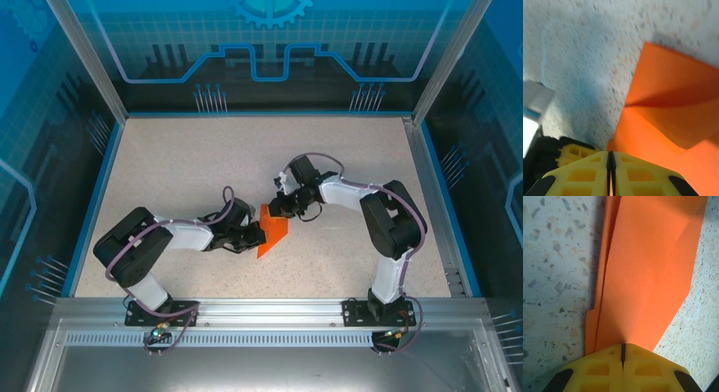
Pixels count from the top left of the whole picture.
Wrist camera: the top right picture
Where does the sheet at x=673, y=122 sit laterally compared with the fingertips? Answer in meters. 0.043 m right
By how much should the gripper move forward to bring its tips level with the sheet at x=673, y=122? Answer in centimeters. 2.3 cm
